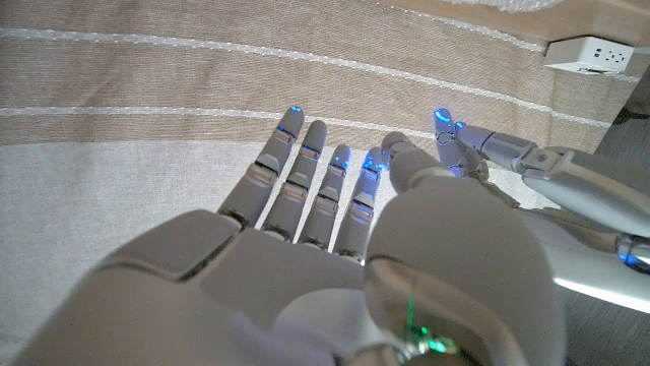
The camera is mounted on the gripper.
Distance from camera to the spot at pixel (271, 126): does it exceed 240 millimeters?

Yes

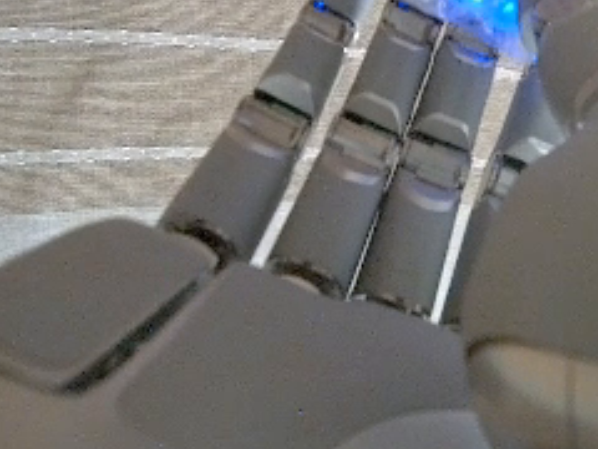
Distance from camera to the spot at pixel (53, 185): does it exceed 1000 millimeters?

No

